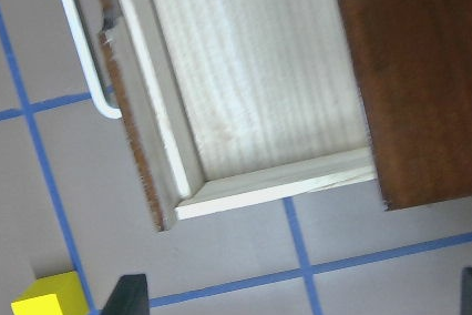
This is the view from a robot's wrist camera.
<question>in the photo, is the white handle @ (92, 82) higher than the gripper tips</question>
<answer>Yes.</answer>
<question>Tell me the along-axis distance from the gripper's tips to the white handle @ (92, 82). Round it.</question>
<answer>9 in.</answer>
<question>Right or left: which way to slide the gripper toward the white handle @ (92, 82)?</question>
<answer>Left.</answer>
